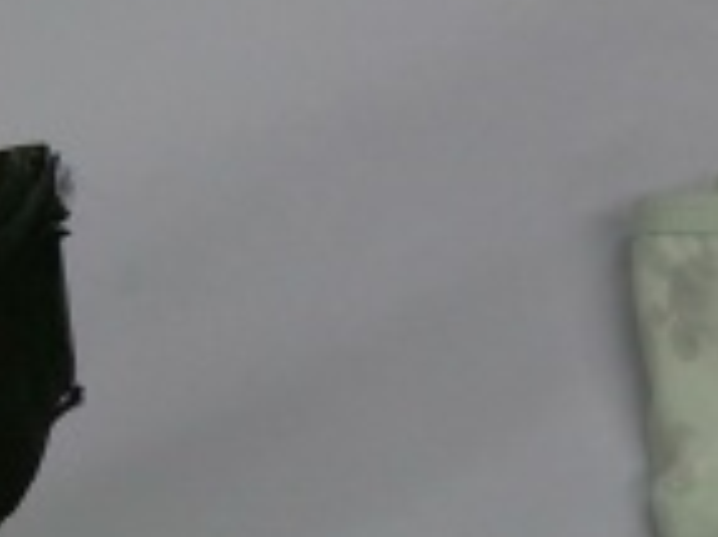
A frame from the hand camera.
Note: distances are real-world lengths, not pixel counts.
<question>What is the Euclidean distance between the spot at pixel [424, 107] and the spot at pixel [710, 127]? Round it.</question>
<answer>8 centimeters</answer>
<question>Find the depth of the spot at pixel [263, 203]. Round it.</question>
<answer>28 centimeters</answer>
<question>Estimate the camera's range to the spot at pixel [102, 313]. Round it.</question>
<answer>27 centimeters</answer>
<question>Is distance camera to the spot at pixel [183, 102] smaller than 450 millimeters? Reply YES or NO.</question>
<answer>YES</answer>
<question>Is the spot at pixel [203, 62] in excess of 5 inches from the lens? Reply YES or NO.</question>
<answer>YES</answer>
